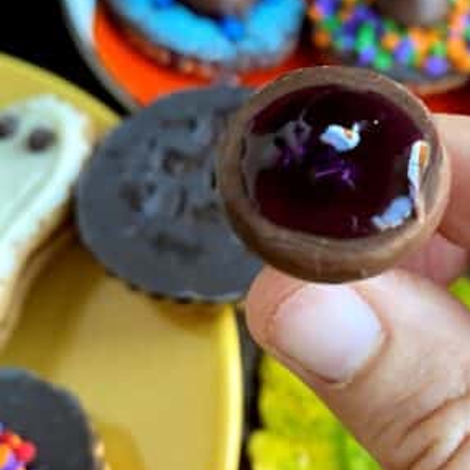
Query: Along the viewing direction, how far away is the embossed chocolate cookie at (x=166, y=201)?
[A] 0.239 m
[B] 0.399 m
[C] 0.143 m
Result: B
